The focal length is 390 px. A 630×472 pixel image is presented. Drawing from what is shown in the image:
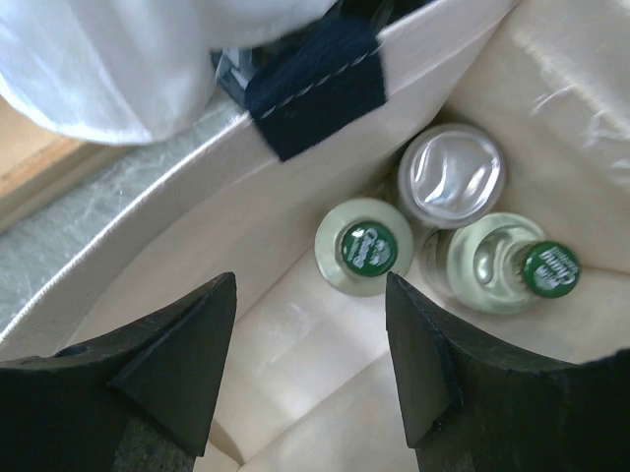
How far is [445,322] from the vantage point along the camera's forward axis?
9.5cm

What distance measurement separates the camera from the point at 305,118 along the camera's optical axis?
10.6 centimetres

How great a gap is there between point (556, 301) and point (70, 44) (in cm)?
25.4

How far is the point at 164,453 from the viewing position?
8.6 centimetres

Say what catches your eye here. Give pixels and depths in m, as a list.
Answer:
- silver lid [453,177]: 0.200 m
- green-capped bottle [365,248]: 0.182 m

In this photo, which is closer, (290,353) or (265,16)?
(265,16)

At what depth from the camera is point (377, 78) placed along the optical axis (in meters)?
0.10

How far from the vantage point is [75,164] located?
0.34 m

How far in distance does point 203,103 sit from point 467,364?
0.10 metres

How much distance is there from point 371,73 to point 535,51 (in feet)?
0.18

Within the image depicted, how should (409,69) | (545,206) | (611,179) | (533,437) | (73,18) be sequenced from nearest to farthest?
(533,437), (73,18), (409,69), (611,179), (545,206)

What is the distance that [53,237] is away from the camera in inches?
14.55

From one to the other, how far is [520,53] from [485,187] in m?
0.09

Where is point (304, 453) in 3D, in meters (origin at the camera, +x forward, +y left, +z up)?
(0.294, 0.014, -0.168)

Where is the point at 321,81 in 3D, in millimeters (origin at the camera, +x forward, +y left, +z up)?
(97, 0, 39)

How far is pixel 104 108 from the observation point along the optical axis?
0.11 metres

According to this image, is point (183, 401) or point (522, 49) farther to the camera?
point (522, 49)

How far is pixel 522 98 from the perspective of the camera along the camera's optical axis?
14.2cm
